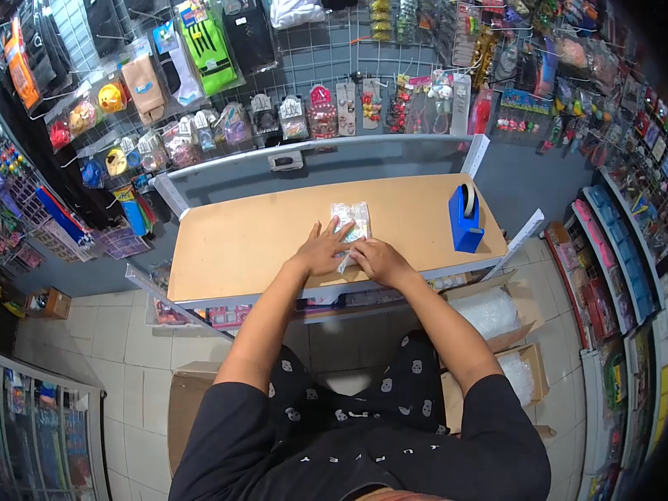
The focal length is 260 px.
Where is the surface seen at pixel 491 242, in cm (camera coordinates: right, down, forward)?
(41.6, -2.3, 58.3)

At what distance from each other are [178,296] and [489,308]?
0.920 meters

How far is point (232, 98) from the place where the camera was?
22.09 inches

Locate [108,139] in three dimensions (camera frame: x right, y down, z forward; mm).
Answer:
(-696, -361, 515)

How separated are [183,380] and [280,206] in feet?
2.265

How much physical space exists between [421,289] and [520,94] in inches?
29.28

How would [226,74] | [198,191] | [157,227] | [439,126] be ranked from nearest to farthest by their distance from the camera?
[226,74]
[439,126]
[198,191]
[157,227]

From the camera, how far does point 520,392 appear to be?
1.975 ft

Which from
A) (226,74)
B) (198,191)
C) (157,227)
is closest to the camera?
(226,74)

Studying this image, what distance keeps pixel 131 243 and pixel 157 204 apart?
422 millimetres

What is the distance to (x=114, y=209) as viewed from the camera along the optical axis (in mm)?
744

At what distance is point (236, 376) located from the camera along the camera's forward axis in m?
0.319

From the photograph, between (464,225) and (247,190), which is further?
(247,190)

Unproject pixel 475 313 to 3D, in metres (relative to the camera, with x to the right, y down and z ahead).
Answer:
(0.459, 0.197, 0.718)

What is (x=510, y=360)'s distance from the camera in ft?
2.412

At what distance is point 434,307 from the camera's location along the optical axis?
44.5 cm

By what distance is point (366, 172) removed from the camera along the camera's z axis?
2.861ft

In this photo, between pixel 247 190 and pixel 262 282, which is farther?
pixel 247 190

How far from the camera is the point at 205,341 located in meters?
1.207

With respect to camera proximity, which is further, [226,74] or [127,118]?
[127,118]

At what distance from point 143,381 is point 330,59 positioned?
1754mm

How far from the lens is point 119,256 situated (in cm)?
96.5

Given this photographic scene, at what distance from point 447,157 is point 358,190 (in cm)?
39.8
